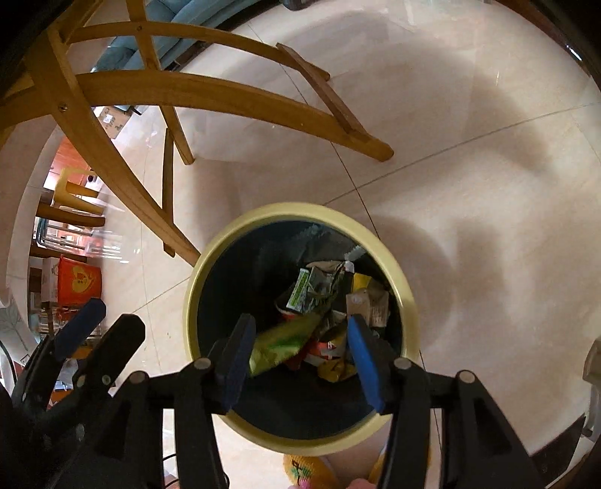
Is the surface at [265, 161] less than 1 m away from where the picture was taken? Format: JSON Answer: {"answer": true}
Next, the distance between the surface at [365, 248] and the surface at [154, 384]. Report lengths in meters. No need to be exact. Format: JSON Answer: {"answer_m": 0.17}
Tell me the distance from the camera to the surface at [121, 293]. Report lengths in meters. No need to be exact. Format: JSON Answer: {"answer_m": 0.81}
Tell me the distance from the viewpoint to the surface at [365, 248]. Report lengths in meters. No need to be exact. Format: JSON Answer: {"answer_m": 0.18}
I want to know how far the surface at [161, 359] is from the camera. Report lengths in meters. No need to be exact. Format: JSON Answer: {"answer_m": 0.62}
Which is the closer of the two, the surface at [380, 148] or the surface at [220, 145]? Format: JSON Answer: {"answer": "surface at [380, 148]"}
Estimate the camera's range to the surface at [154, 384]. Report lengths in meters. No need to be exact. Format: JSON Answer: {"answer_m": 0.07}
